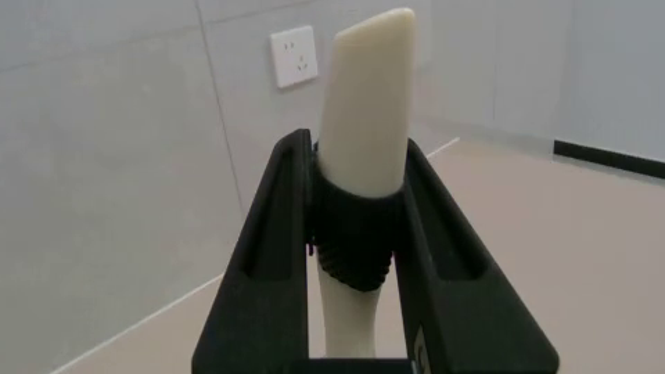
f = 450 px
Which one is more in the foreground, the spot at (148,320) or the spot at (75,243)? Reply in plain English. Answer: It's the spot at (75,243).
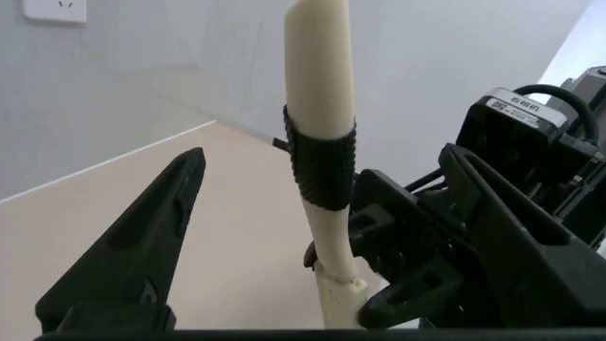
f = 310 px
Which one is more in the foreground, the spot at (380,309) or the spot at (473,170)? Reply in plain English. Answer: It's the spot at (473,170).
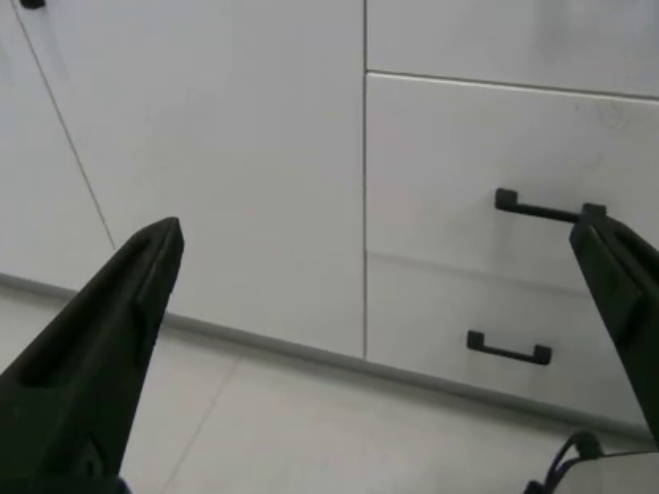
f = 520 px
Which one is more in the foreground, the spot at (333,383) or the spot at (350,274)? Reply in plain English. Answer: It's the spot at (350,274).
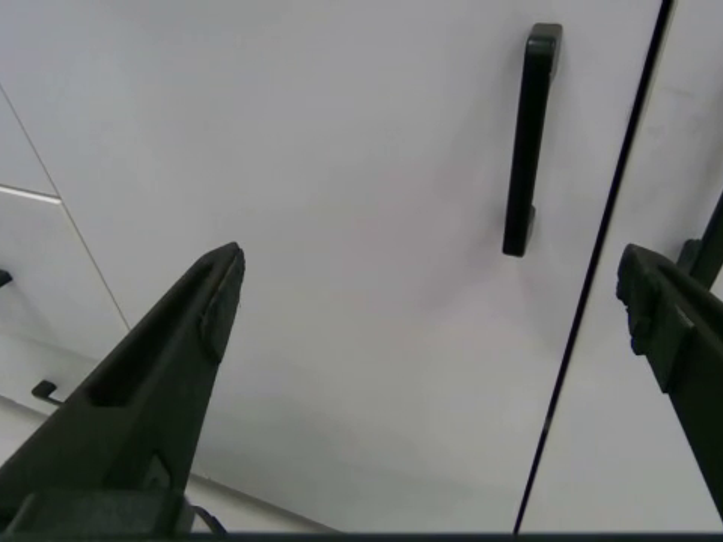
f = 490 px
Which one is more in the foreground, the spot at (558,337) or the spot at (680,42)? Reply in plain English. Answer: It's the spot at (680,42).
